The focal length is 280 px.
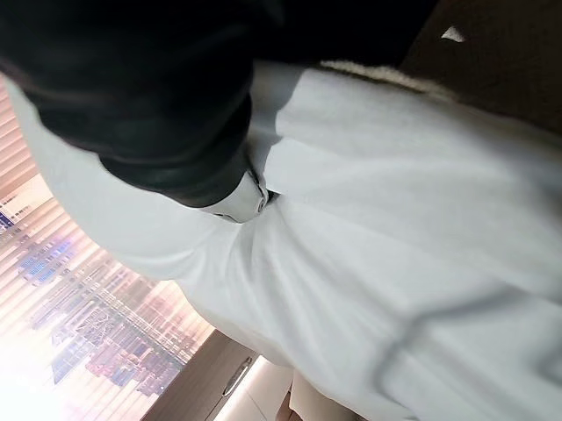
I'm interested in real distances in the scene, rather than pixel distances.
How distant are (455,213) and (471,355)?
42 millimetres

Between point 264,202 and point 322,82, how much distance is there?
0.154 feet

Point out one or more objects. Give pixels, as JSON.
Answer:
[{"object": "dark wooden panel", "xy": [500, 60]}]

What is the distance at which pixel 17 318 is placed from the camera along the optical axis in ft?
2.696

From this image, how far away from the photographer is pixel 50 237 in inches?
33.80

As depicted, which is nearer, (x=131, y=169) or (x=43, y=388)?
(x=131, y=169)

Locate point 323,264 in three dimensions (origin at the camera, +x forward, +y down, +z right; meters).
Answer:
(0.099, 0.014, 0.020)

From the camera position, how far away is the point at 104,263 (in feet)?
3.053

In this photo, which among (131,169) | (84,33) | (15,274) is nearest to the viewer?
(84,33)

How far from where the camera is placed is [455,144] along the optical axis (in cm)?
6.2

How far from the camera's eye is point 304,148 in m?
0.075

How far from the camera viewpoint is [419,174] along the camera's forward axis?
6.8cm

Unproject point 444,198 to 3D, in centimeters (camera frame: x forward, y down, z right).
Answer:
(6.8, -0.6, 4.3)

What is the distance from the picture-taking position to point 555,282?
60mm

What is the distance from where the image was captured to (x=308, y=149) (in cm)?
7.5

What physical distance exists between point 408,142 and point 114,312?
3.568 feet
